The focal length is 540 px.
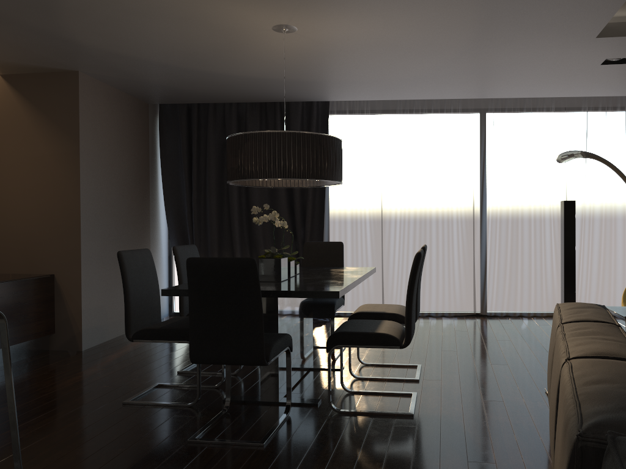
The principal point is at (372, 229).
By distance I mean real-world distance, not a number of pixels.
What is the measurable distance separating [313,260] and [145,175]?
2.49 m

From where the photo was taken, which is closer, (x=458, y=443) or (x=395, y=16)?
(x=458, y=443)

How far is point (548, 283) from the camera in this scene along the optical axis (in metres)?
6.41

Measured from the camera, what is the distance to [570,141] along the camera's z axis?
20.9 feet

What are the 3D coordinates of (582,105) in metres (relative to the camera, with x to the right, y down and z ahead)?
(2.49, -1.47, 6.37)

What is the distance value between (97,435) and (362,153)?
4.28m

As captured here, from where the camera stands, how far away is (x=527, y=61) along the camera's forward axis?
4.58 metres

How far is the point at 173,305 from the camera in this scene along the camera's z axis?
6653mm

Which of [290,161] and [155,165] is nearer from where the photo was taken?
[290,161]

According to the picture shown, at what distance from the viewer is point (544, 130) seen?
21.0 feet

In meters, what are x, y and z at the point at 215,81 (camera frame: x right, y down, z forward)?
(-1.50, -1.42, 5.16)

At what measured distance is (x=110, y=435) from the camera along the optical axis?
2.89 metres

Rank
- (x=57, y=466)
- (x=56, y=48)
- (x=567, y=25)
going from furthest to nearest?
1. (x=56, y=48)
2. (x=567, y=25)
3. (x=57, y=466)

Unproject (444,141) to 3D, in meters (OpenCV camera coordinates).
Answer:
(0.87, -1.05, 6.44)

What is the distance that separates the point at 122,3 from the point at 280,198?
3.18 metres

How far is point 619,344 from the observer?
2031 mm

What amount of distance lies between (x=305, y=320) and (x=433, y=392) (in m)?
1.08

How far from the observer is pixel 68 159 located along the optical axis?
4.81 metres

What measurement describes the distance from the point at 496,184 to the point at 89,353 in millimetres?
4598

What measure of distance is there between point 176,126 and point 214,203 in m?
1.08

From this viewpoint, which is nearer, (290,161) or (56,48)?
(290,161)

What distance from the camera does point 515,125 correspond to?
6.40m

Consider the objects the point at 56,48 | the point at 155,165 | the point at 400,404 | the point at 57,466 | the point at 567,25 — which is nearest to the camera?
the point at 57,466
